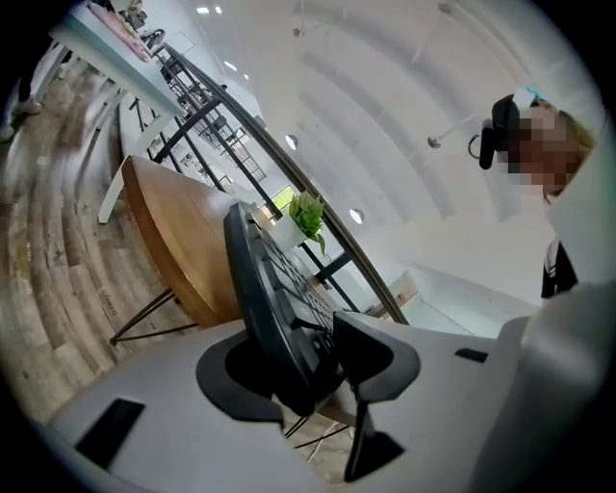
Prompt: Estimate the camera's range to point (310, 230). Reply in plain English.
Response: 41.6 centimeters.

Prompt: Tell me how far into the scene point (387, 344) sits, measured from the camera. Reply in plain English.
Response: Roughly 6.1 centimeters from the viewpoint.

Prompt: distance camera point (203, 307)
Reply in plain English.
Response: Roughly 10.9 centimeters.

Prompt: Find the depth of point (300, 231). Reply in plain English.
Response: Approximately 40.2 centimeters.

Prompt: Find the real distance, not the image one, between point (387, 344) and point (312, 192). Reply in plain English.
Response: They're about 73.2 centimeters apart.

